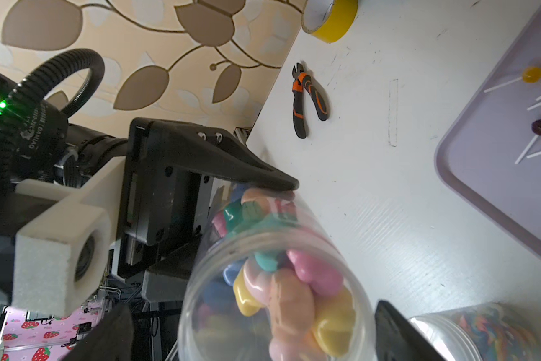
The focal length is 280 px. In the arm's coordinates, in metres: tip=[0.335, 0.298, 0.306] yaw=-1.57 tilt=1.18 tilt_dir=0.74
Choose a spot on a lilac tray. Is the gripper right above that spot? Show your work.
Lilac tray: at (475, 184)
Spot straight below the gripper: (537, 281)
Offset right in the image ~ -0.028 m
Offset up in the image ~ 0.084 m
Image right, in the arm's axes = (cos(yaw), sin(yaw)) = (cos(-1.57), sin(-1.57)) = (0.001, -1.000)
Image up, in the arm's axes = (-sin(yaw), cos(yaw)) = (1.000, 0.001)
Move = offset right * image right + offset up * image up = -0.028 * (0.001, -1.000) + 0.084 * (1.000, 0.001) = (0.084, 0.028) m
Target = tip + move = (0.335, 0.298) + (0.084, 0.028) = (0.419, 0.326) m
Distance to move = sqrt(0.084**2 + 0.028**2) = 0.089 m
Lined up (within 0.02 m)? 0.089 >= 0.02, so no
